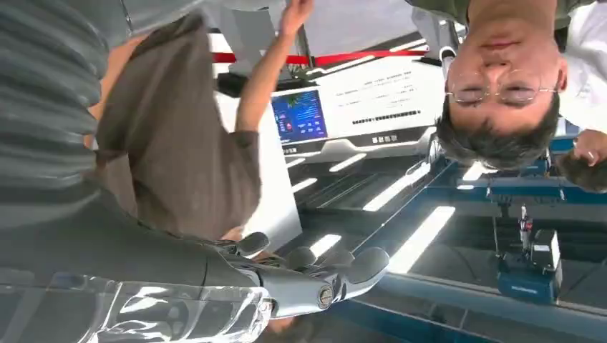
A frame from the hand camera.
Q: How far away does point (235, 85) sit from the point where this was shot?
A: 1277 millimetres.
